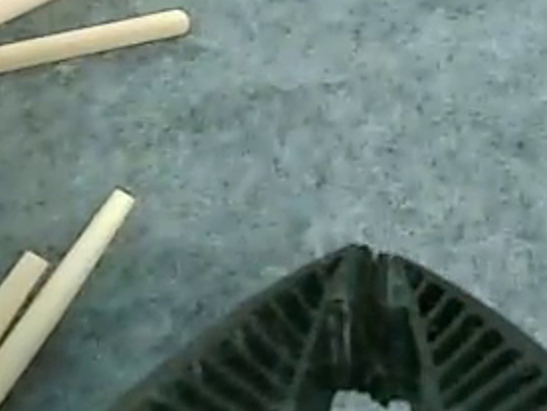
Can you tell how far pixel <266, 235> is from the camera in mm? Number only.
178

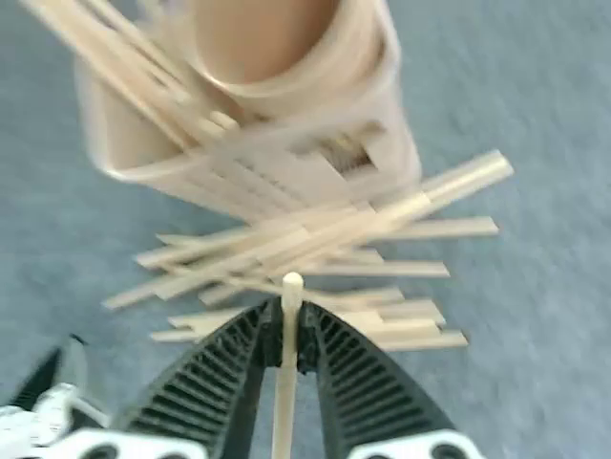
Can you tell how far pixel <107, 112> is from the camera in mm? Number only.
220

